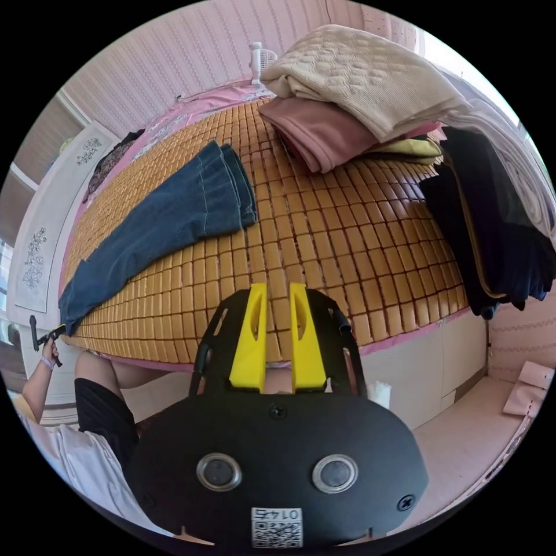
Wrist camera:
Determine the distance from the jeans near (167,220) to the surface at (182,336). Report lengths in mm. 207
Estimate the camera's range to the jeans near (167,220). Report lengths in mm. 243
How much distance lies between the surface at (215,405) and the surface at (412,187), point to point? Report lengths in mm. 347
